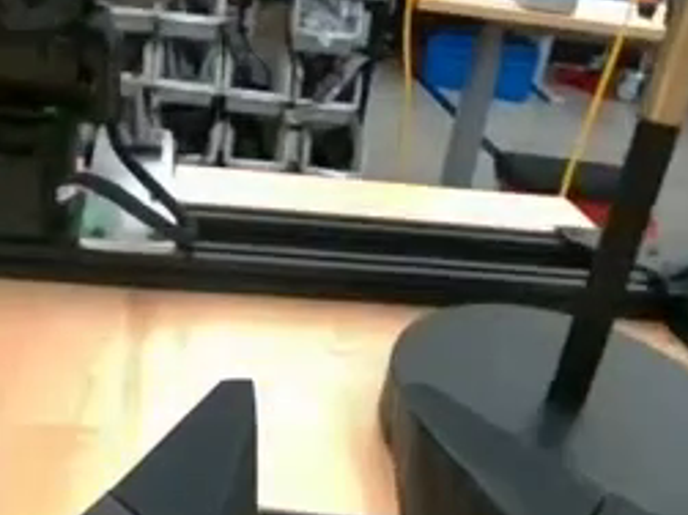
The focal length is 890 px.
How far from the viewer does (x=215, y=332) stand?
16.51 inches

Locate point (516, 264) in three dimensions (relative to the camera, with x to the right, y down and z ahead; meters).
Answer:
(0.097, 0.004, 0.525)

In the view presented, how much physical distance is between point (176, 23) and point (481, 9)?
2.233ft

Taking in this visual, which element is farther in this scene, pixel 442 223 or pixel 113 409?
pixel 442 223

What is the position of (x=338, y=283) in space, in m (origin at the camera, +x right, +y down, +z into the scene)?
(-0.005, 0.014, 0.470)

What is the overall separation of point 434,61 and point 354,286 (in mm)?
2777

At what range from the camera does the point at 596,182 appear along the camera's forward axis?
2.328m

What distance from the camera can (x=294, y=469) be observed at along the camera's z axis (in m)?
0.340

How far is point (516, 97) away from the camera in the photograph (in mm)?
3701

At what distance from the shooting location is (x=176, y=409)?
1.185 ft

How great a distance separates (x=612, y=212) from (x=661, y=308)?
0.185 metres

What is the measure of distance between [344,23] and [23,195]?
161.4cm

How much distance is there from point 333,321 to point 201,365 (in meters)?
0.083

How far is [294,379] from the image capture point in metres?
0.396

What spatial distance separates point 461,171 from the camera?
251.8cm

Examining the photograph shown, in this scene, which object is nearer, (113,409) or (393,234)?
(113,409)

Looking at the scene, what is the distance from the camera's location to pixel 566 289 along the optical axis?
49.7 cm

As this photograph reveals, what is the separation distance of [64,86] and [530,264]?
0.932 feet

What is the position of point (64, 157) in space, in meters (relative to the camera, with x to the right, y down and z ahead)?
(-0.140, -0.050, 0.426)

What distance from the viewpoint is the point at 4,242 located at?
423 mm
